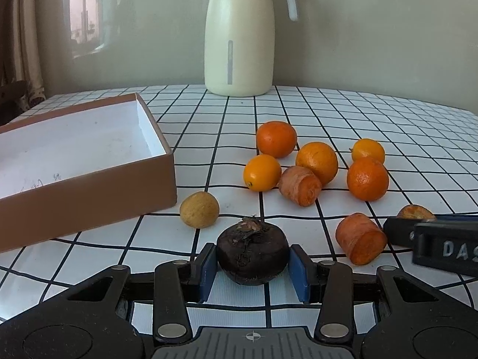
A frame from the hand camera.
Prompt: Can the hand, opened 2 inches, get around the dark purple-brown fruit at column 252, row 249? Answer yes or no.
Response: yes

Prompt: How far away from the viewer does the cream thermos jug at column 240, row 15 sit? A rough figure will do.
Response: 16 inches

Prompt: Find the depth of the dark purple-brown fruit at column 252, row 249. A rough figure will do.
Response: 5 inches

